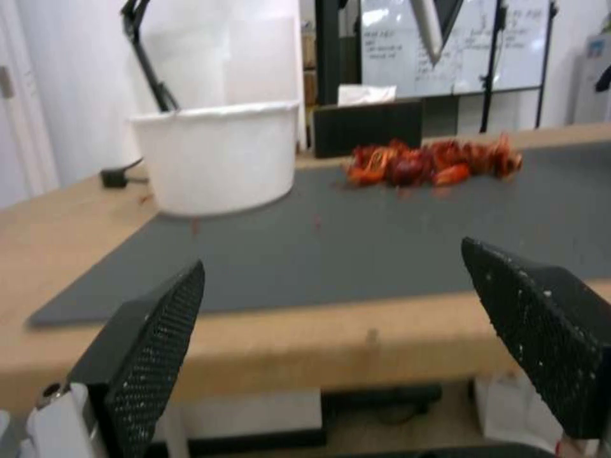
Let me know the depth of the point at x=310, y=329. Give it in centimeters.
17.9 cm
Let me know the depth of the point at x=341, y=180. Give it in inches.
18.6 in
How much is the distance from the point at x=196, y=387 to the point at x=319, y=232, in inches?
6.4 in
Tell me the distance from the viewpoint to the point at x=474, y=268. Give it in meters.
0.113 m
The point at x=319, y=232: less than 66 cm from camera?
Yes
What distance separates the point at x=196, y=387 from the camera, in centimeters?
17.0 cm
